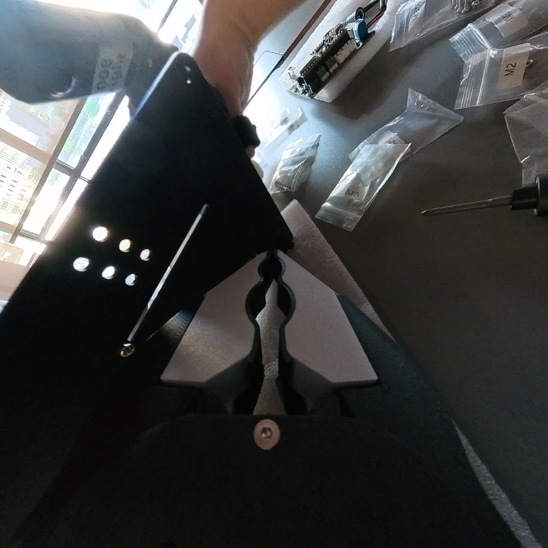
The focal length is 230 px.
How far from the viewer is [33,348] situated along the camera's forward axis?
0.210 ft

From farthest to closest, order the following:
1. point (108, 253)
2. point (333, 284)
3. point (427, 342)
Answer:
point (333, 284), point (427, 342), point (108, 253)

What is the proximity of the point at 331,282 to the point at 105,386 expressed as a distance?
0.12 m

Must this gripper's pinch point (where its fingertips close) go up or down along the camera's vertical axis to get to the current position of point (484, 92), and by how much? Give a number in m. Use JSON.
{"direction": "up", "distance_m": 0.086}

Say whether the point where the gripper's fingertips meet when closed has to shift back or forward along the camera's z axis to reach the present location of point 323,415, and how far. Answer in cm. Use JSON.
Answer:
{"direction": "back", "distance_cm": 9.6}

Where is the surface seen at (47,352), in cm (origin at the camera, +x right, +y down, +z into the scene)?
(-6.6, 2.3, 6.7)

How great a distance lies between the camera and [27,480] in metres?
0.07

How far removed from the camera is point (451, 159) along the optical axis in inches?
5.11

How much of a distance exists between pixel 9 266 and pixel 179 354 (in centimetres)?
491.2

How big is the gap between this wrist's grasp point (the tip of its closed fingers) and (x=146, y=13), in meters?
3.50

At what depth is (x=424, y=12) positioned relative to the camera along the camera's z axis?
0.17 metres

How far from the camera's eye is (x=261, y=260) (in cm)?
12.1

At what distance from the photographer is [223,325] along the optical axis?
0.271 ft

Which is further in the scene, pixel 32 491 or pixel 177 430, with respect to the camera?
pixel 32 491

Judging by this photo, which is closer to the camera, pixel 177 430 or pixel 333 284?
pixel 177 430

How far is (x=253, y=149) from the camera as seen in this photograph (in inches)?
7.59

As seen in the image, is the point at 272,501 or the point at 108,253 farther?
the point at 108,253

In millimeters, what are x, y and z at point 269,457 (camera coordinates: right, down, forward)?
(-1, 37, 47)

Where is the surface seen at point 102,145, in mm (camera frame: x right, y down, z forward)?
(-2101, -1571, 2822)

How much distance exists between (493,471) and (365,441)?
7.4 centimetres

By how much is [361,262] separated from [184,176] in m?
0.11

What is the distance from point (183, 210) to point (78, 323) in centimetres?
5.0

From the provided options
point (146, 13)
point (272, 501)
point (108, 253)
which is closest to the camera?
point (272, 501)

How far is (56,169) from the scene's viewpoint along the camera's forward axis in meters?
2.82

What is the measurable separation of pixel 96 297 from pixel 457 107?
0.662 ft

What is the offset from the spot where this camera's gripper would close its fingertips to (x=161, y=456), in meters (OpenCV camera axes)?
(-0.022, 0.052, -0.106)

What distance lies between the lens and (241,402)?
15.0cm
